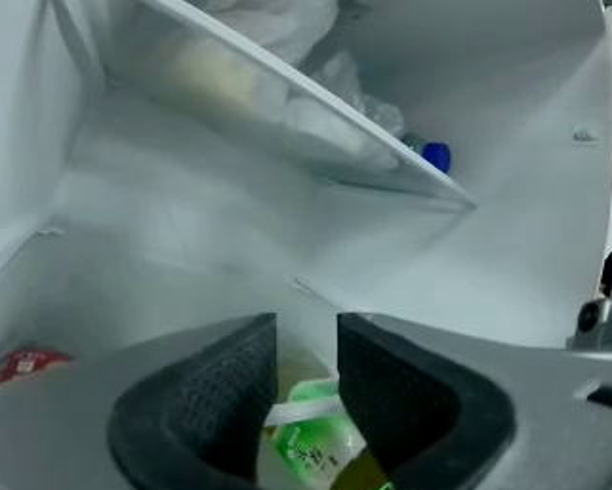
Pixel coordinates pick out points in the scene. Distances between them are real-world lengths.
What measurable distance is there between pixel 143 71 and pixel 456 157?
38.2 cm

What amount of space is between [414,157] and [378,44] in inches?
10.43

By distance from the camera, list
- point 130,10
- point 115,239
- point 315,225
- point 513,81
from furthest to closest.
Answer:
point 315,225 → point 115,239 → point 513,81 → point 130,10

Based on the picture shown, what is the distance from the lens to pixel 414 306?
0.351 m

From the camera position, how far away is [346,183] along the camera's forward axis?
1.569ft

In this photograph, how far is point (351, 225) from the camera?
1.494ft

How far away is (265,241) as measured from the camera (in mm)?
484

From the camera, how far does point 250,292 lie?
0.485 metres

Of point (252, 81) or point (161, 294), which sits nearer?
point (252, 81)

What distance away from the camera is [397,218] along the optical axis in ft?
1.275

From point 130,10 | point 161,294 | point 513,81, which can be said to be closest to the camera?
point 130,10

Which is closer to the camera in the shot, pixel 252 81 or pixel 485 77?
pixel 252 81

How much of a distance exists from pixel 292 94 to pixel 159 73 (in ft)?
0.446

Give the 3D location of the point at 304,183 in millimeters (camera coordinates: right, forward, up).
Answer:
(-4, 497, 107)

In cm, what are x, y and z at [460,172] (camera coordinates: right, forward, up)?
(19.2, 32.2, 8.4)

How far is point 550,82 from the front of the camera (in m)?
0.234

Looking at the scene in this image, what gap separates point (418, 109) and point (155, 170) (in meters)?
0.395

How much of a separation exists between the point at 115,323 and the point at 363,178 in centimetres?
40.2

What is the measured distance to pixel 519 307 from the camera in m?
0.256

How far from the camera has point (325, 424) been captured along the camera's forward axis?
300 mm

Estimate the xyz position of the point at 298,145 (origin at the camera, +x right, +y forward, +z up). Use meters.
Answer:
(-0.010, 0.330, 0.118)

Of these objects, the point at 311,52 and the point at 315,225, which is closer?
the point at 311,52

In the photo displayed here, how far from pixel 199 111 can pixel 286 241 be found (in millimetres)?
264
